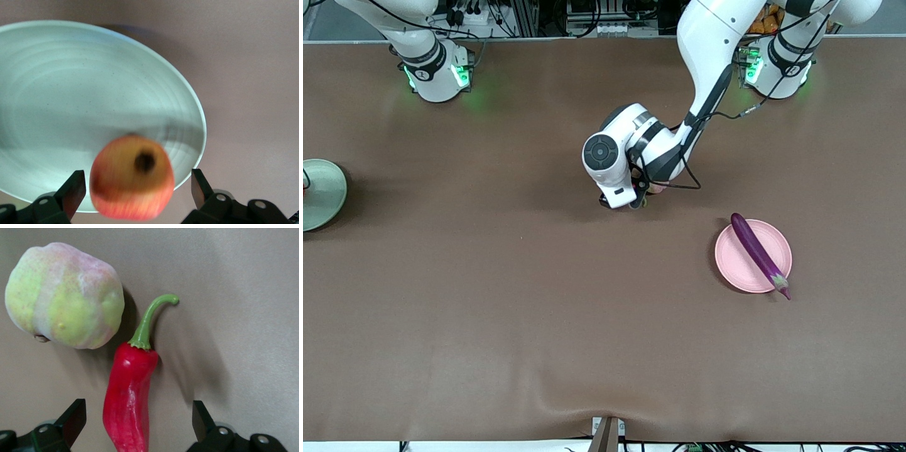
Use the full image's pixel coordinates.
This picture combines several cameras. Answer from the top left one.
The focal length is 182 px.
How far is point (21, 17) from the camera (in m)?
0.13
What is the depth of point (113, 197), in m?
0.14
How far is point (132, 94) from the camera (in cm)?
15.9
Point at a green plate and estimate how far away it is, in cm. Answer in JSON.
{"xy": [61, 102], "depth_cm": 15.9}
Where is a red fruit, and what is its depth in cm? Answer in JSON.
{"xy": [132, 177], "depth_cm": 14.6}
